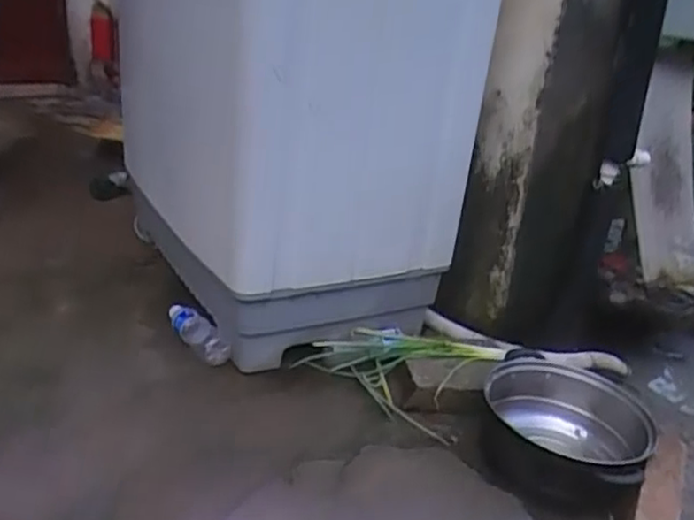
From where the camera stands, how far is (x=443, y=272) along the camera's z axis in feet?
5.112

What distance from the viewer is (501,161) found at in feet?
4.974

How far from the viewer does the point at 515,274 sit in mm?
1575

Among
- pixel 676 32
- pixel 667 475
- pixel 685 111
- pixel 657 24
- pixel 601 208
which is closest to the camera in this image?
pixel 667 475

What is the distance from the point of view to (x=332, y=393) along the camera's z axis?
137.9 cm

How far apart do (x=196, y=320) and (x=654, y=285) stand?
3.710 ft

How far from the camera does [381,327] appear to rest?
1.528 m

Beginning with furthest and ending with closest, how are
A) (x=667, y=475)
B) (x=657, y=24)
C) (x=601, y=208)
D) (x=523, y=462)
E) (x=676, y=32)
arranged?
(x=676, y=32) > (x=601, y=208) > (x=657, y=24) > (x=523, y=462) > (x=667, y=475)

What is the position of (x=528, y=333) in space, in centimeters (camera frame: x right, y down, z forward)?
(45.0, 18.3, 172.1)

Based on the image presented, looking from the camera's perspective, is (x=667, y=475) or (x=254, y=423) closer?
(x=667, y=475)

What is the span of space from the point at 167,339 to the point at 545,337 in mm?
913

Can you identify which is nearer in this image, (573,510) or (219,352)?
(573,510)

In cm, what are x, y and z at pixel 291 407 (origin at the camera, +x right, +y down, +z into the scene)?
(-10.7, 28.6, 134.9)

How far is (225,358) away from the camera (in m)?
1.402

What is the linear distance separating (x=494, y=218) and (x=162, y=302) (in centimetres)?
78.3

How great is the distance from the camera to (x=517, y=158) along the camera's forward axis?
148.0 centimetres

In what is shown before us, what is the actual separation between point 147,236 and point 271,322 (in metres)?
0.635

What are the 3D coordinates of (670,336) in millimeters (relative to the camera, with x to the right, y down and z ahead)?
(875, 207, 1884)

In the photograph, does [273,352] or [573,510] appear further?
[273,352]

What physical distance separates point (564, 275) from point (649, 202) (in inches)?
13.58

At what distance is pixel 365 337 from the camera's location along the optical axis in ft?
4.867

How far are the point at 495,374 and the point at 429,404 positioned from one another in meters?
0.145

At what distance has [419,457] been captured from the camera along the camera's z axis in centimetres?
123.7
